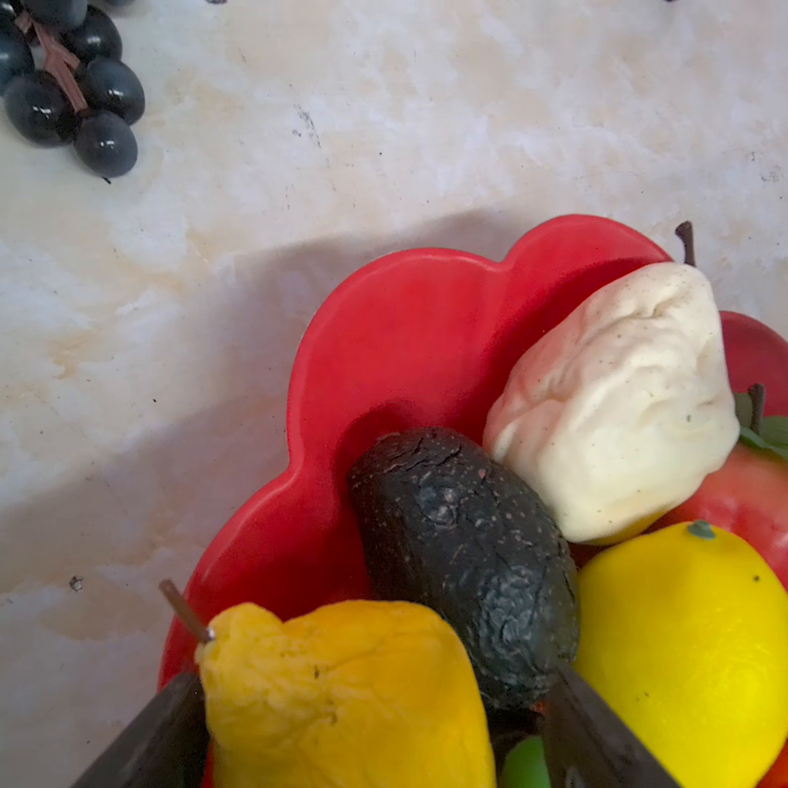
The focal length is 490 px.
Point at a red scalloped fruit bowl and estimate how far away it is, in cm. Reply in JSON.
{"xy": [419, 335], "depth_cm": 15.1}
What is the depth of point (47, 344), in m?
0.148
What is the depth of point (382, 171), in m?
0.205
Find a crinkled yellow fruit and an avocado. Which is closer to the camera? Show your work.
Crinkled yellow fruit: pixel (345, 715), depth ~ 7.8 cm
Avocado: pixel (463, 541), depth ~ 12.4 cm
Depths: 7.8 < 12.4
Closer: crinkled yellow fruit
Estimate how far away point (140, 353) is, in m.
0.157
